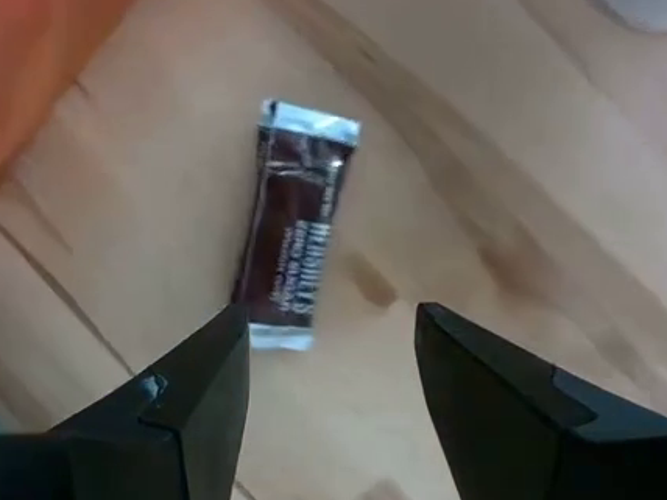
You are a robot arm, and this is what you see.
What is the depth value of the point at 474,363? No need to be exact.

Maybe 8 centimeters.

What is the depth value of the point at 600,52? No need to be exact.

Maybe 16 centimeters.

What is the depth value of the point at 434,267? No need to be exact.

Maybe 17 centimeters.

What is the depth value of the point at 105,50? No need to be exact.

Maybe 16 centimeters.

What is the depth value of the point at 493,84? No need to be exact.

Maybe 16 centimeters.

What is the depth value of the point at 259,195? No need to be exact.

Maybe 15 centimeters.

